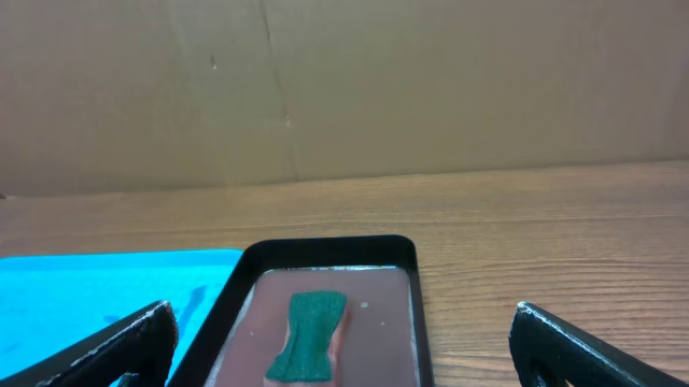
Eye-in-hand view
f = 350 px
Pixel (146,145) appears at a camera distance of 662 millimetres.
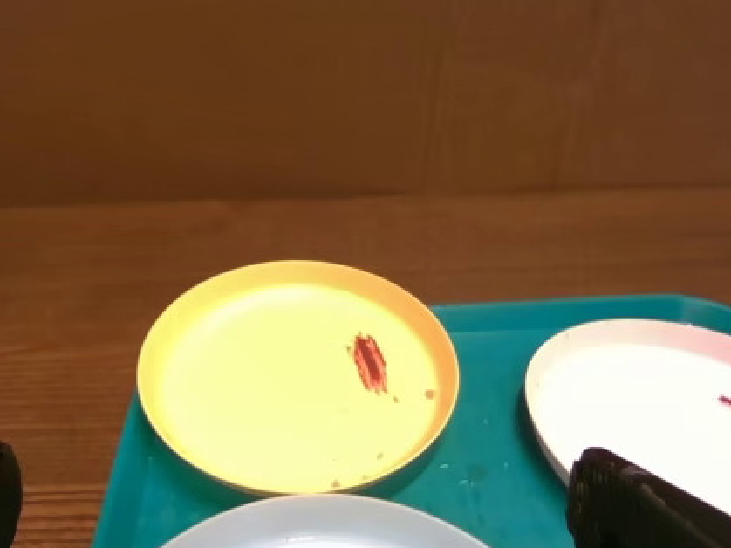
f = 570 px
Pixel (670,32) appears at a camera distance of 571 millimetres.
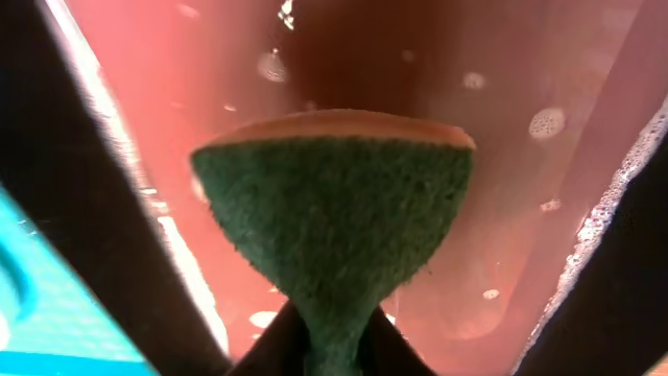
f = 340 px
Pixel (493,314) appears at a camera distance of 164 millimetres.
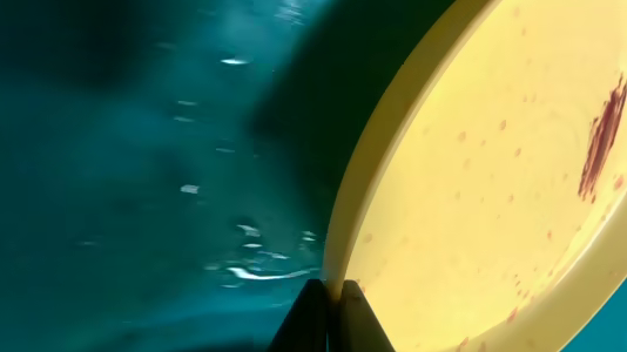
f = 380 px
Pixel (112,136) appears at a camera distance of 108 millimetres.
